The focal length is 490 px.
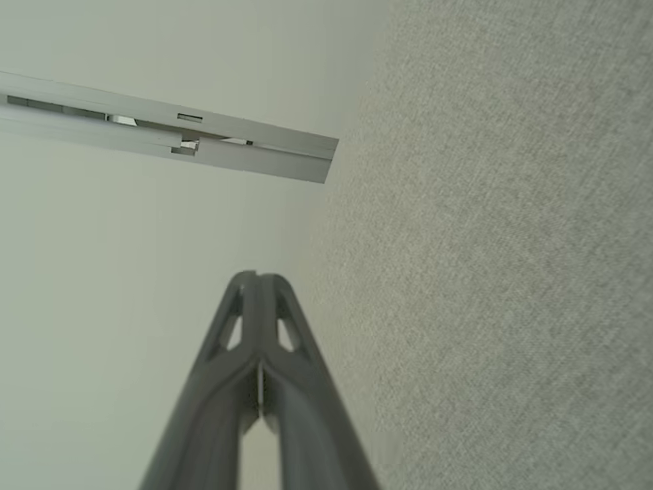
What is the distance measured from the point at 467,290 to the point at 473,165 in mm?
56

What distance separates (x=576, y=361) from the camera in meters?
0.17

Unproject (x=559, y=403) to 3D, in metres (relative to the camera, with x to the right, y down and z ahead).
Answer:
(0.076, 0.052, 0.177)

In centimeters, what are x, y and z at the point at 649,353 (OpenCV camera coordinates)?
(8.9, 3.0, 15.2)

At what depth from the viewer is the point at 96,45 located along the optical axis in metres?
0.42

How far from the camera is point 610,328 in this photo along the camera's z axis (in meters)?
0.16

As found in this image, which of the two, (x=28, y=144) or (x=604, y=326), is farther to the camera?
(x=28, y=144)

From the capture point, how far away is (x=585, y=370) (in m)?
0.17

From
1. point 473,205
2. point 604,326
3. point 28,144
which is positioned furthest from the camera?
point 28,144

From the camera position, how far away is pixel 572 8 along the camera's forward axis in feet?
0.64

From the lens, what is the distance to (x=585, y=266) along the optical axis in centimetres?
17.5

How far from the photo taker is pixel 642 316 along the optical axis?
15.6 cm

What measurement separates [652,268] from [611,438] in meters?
0.05

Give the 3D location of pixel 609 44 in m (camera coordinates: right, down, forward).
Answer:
(0.093, -0.067, 0.178)

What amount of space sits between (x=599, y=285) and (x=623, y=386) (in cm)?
3.1

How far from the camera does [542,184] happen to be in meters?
0.20

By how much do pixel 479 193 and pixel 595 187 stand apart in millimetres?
57

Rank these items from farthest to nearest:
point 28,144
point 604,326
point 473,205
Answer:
point 28,144
point 473,205
point 604,326

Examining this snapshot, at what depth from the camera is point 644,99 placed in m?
0.16

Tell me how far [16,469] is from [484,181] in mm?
767

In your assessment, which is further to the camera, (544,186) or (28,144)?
(28,144)
